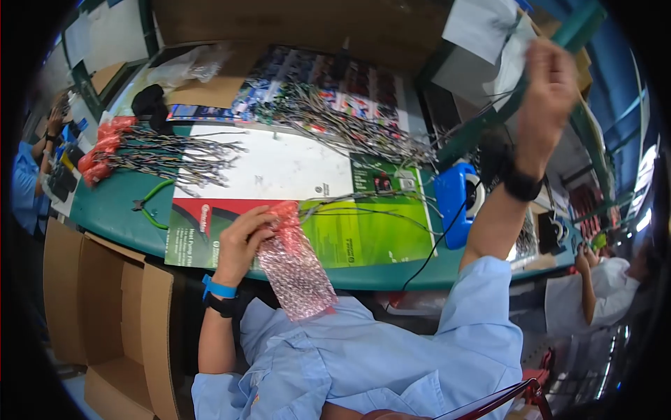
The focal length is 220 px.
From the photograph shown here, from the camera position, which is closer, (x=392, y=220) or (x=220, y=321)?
(x=220, y=321)

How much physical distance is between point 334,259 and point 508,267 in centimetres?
31.0

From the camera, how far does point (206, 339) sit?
253mm

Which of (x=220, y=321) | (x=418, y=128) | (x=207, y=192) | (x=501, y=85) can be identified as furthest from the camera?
(x=418, y=128)

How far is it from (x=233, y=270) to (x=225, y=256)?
0.081 feet

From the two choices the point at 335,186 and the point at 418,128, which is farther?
the point at 418,128

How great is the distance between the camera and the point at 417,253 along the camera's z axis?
45.7cm

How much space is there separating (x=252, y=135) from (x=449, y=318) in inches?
20.24

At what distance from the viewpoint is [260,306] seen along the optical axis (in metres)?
0.478

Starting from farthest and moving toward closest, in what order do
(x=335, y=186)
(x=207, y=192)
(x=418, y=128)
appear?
(x=418, y=128) → (x=335, y=186) → (x=207, y=192)

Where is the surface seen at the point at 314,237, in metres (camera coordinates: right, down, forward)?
(-0.052, 0.058, 0.405)

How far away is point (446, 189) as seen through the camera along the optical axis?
0.502 m

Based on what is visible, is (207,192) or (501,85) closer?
(501,85)

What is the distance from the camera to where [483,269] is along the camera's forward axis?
0.845ft

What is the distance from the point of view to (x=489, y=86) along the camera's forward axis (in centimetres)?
21.8

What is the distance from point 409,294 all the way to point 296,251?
33.31 inches

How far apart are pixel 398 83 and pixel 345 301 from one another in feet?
2.275

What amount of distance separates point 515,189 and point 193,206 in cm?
51.7

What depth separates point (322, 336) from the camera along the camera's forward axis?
30.2 cm

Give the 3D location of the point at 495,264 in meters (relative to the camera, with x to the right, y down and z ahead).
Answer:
(0.229, 0.086, 0.253)

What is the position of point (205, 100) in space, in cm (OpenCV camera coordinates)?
(-33.6, -26.1, 40.1)

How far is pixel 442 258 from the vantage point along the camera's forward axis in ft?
1.526

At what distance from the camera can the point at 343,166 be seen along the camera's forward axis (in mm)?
483
